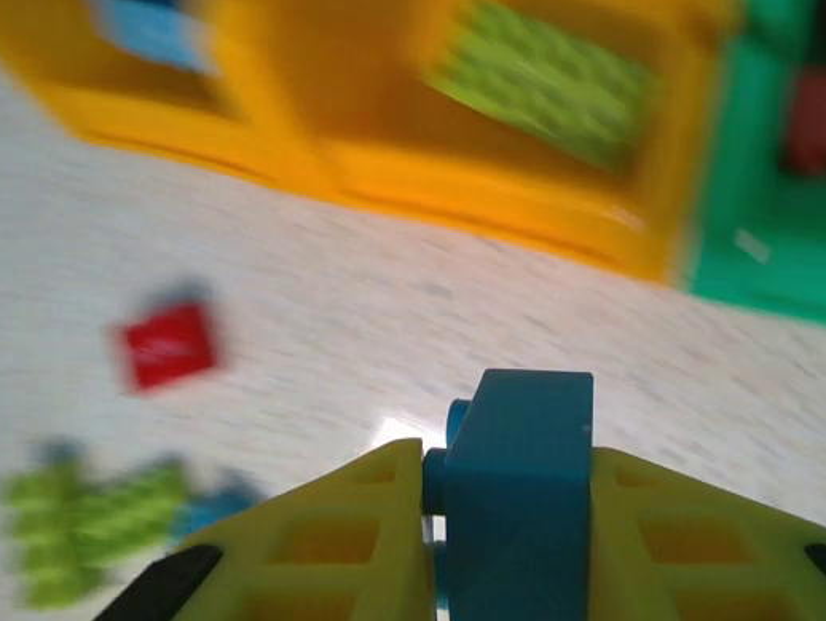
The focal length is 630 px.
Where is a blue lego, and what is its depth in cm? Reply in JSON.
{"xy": [514, 497], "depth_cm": 7.8}
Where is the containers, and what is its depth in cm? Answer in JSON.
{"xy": [468, 198], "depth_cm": 18.1}
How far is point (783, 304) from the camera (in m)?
0.154
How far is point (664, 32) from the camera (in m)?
0.191
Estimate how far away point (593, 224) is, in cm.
16.5
